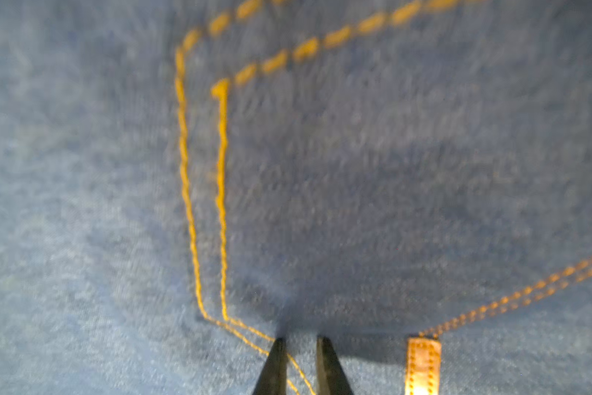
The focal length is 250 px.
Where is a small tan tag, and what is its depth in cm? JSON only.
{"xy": [424, 349], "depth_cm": 8.8}
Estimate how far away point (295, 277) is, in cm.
8.2
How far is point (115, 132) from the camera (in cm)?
6.4
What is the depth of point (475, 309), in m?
0.08
